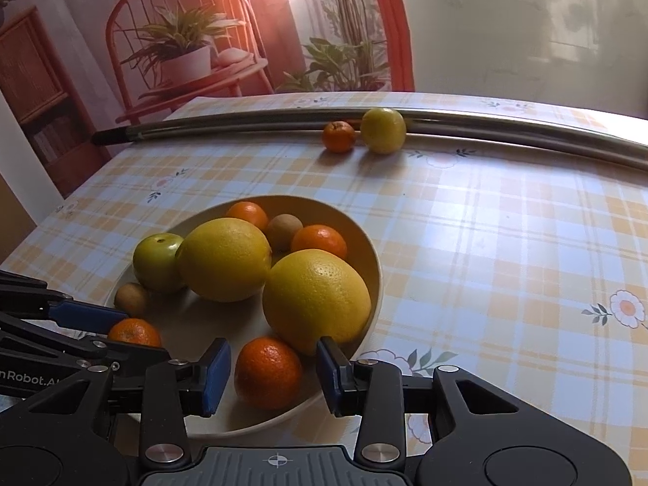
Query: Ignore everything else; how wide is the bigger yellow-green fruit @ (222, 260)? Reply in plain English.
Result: To fit around the bigger yellow-green fruit @ (222, 260), the fingers should spread 6.0 centimeters.
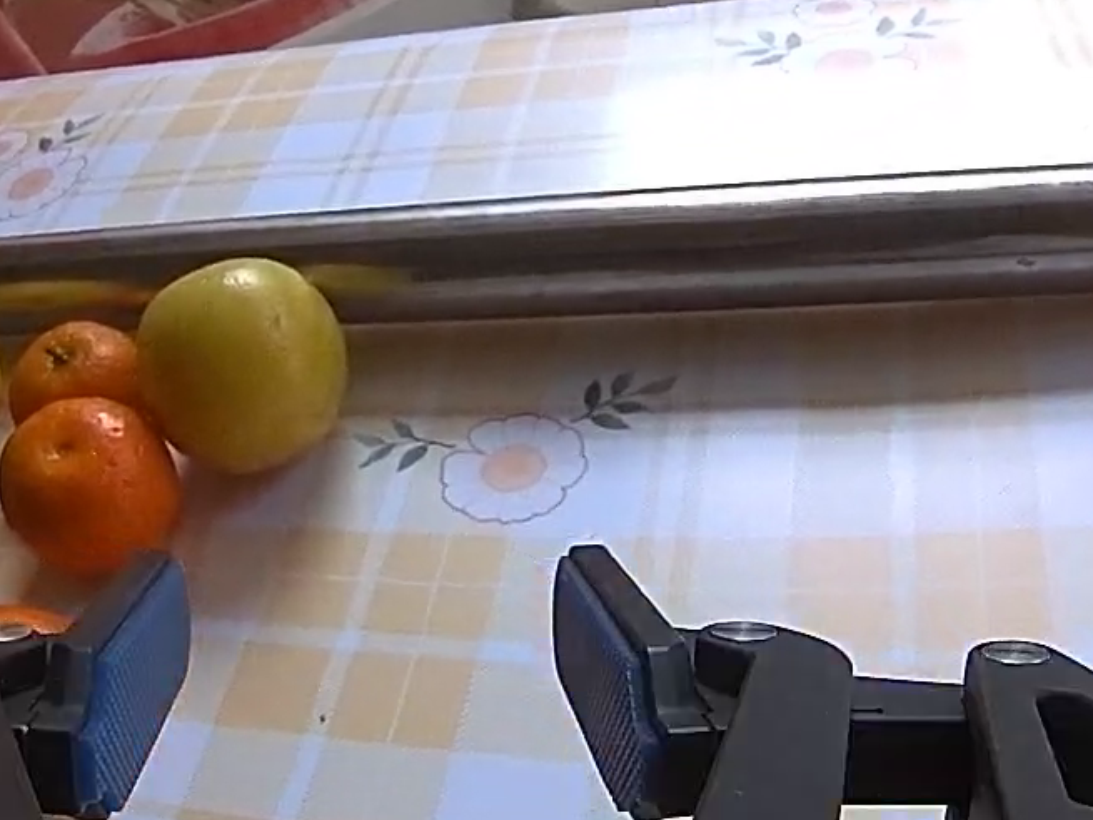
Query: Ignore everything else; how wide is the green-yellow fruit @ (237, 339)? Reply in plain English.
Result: To fit around the green-yellow fruit @ (237, 339), the fingers should spread 4.4 centimeters.
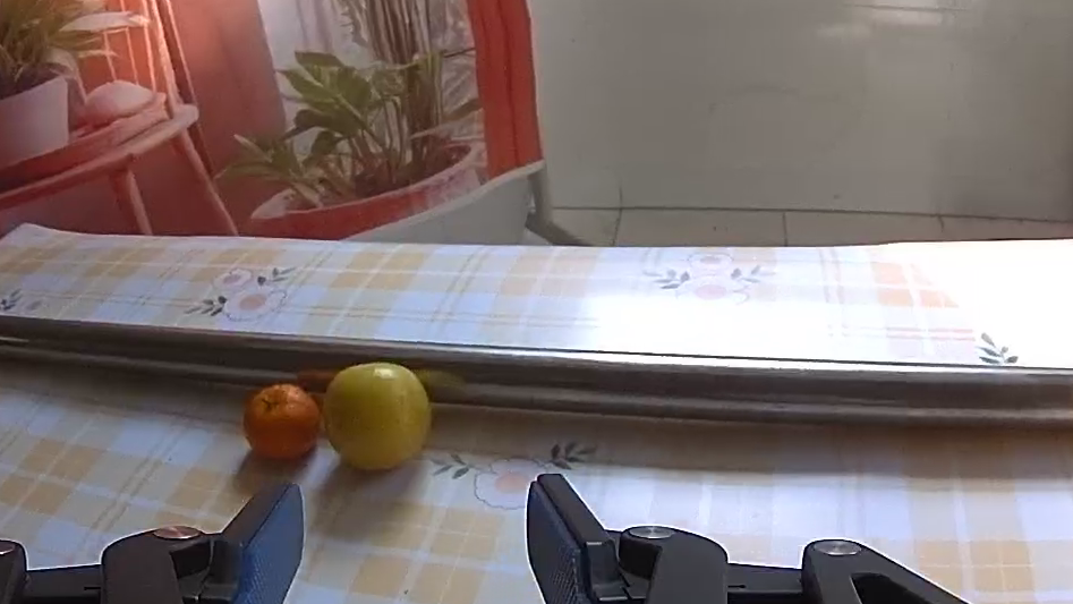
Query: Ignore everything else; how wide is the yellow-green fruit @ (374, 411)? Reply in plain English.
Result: To fit around the yellow-green fruit @ (374, 411), the fingers should spread 4.5 centimeters.
